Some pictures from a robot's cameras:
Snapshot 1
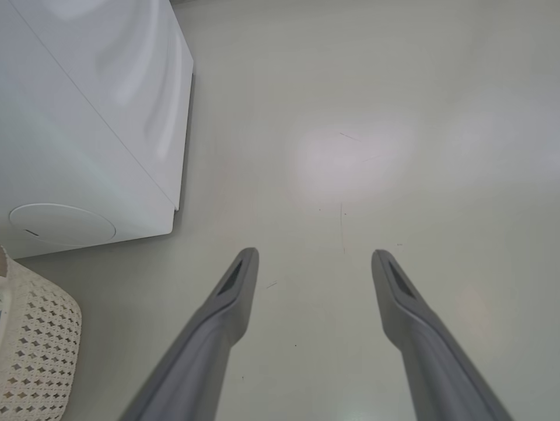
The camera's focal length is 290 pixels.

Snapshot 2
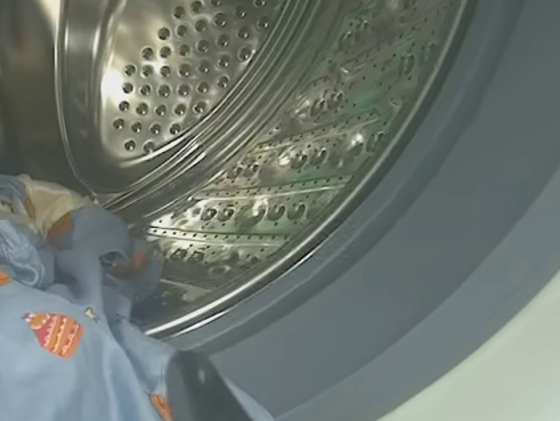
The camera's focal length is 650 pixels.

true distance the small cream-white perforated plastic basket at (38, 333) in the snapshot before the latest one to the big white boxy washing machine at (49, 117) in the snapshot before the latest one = 0.212 metres
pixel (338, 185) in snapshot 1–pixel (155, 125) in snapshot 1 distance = 0.262 metres
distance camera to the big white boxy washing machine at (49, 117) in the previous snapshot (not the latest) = 0.235 metres
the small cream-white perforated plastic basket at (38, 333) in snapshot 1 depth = 0.294 metres
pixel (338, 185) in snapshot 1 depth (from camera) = 0.411 metres
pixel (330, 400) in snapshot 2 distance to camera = 0.224 metres
